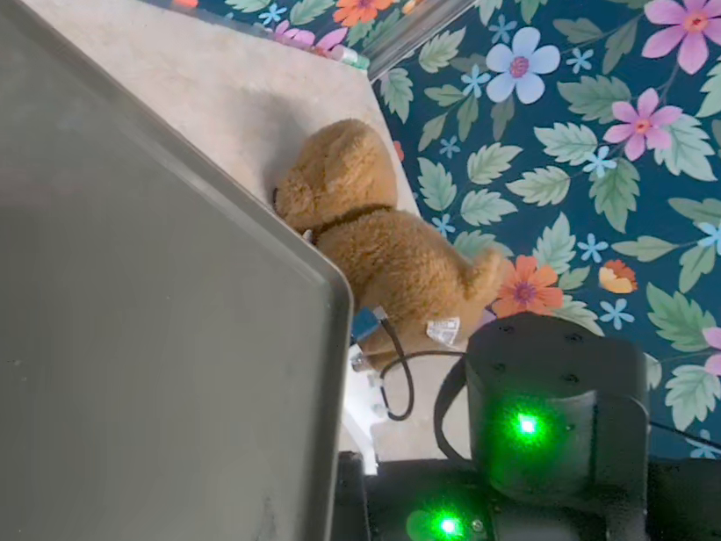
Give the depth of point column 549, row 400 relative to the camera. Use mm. Close to 257 mm.
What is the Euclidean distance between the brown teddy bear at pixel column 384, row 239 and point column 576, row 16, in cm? Around 42.1 cm, point to point.
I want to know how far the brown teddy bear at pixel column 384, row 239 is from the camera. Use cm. 54.0 cm, roughly.
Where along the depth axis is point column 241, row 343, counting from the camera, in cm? Around 20.7 cm.
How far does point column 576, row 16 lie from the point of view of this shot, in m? Looks like 0.775 m.
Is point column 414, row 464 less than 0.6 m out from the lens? yes
